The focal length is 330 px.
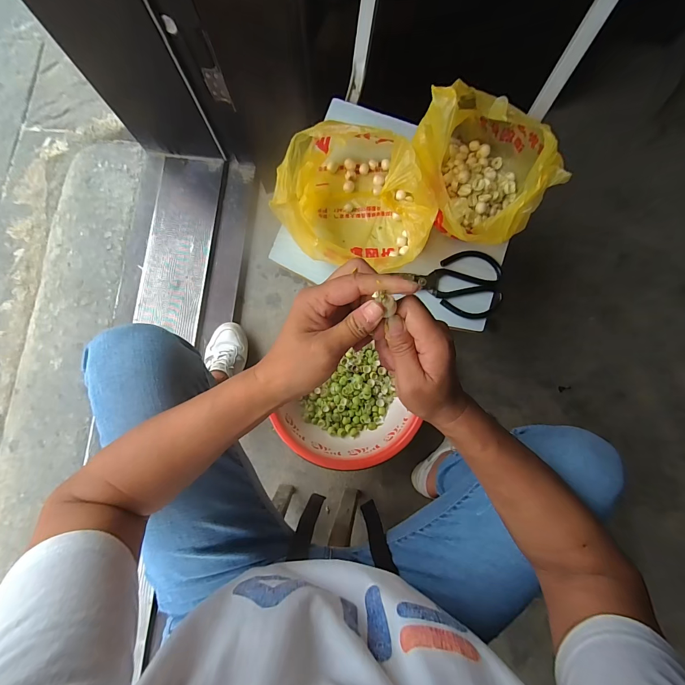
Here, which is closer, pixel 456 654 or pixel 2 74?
pixel 456 654

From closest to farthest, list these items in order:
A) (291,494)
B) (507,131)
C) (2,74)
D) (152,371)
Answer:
(152,371)
(507,131)
(291,494)
(2,74)

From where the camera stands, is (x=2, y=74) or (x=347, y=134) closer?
(x=347, y=134)

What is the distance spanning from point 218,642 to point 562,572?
0.280 m

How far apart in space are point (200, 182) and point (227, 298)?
318mm

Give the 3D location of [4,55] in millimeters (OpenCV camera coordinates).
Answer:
(-1085, -920, 1069)

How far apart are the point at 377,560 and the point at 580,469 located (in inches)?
10.85

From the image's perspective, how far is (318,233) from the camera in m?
0.488

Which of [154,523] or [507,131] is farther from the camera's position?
[507,131]

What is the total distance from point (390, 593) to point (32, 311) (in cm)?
114.5

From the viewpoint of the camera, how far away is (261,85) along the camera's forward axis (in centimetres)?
71.0

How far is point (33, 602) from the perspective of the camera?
0.192 meters

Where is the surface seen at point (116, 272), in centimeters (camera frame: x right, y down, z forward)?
(-59.1, -18.2, 87.1)

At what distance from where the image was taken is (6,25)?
3.638 feet

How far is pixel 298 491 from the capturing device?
81.7 centimetres

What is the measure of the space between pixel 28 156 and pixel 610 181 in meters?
1.707

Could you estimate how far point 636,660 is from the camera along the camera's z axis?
0.209 m

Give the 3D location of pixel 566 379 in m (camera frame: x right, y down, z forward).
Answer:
(0.596, 0.098, 0.886)

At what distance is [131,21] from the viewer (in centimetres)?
66.8

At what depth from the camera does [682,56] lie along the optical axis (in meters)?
0.952

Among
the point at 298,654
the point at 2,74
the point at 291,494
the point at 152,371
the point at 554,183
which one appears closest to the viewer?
the point at 298,654

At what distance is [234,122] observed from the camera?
767 mm

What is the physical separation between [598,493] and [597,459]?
1.35 inches
